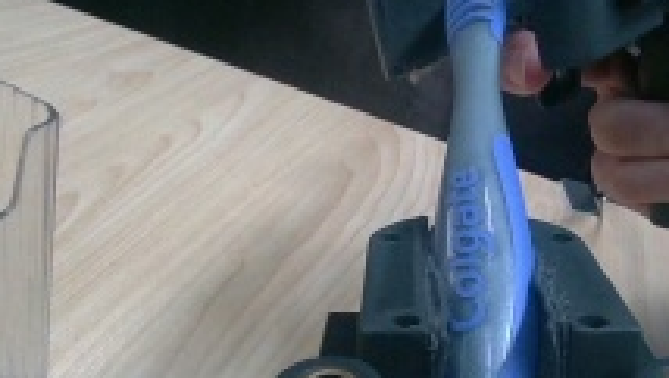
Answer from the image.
[request] From the camera, how far is the toothbrush @ (473, 217)? (Unit: centimetres) Tell me briefly.
[reply] Maybe 8.9 cm.
[request] What's the camera's distance to the spot at pixel (473, 292)? (Unit: centimetres) Tell me briefly.
[reply] 8.3 cm.
[request] Estimate, in the real 3D scene, the distance from the spot at pixel (473, 292) to the toothbrush @ (473, 217). (Unit: centimetres) Tell me briefly.
[reply] Roughly 1.1 cm.
[request] Please give distance of the spot at pixel (139, 139) from the spot at pixel (273, 32). (Unit: centimetres) Tell me briefly.
[reply] Straight line: 74.6 cm.
